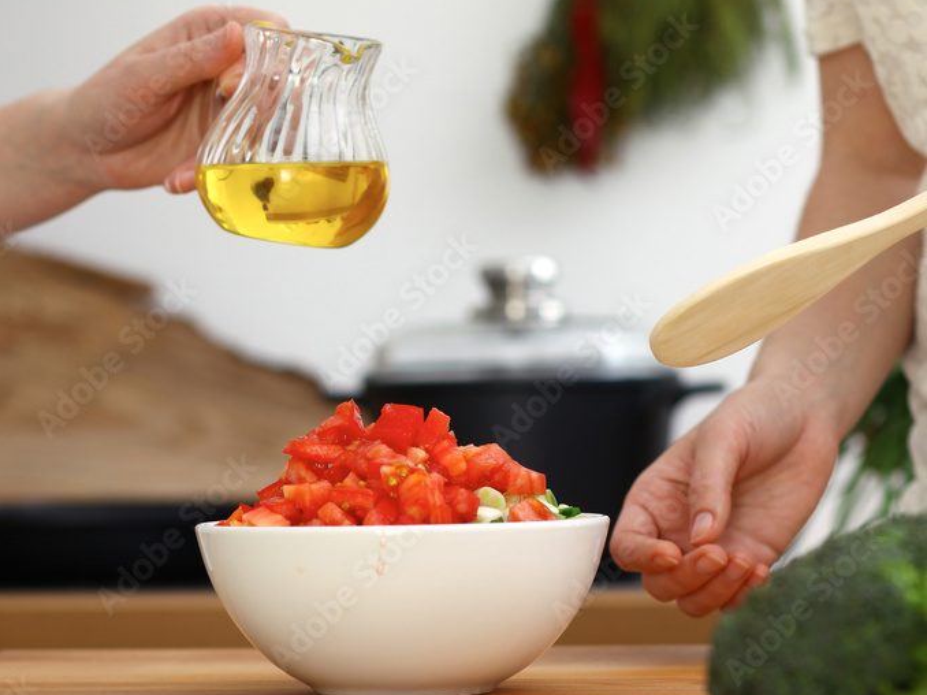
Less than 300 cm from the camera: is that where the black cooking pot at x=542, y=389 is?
Yes
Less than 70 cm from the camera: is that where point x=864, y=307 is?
No
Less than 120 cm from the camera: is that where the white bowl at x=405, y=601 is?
Yes
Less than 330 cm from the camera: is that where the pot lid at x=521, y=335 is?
Yes
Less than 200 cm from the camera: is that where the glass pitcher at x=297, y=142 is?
Yes
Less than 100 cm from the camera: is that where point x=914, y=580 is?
Yes
